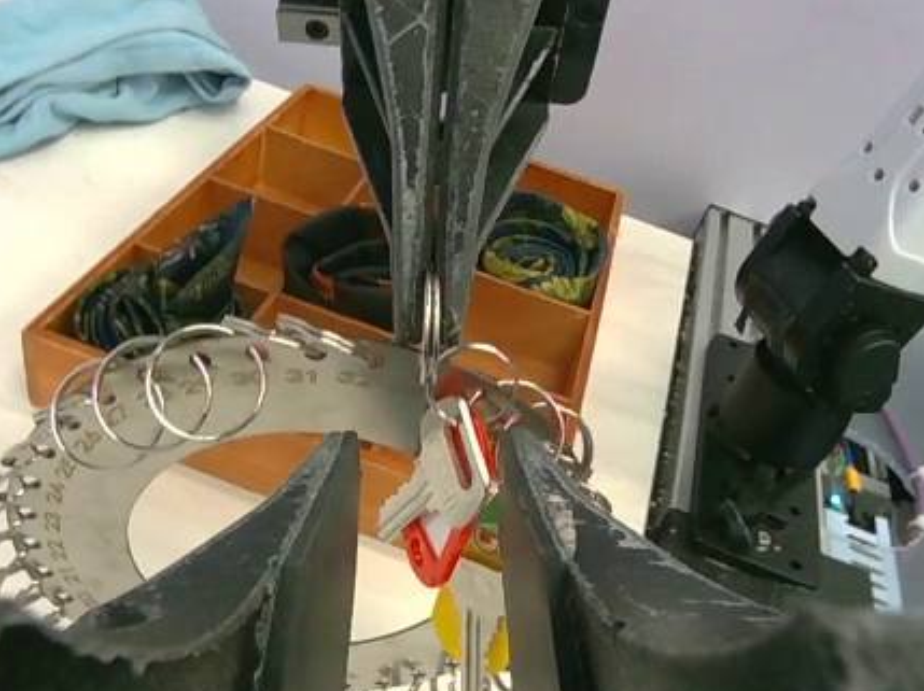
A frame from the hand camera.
<question>Under 20 millimetres from my fingertips to the red key tag? Return a boolean.</question>
<answer>False</answer>
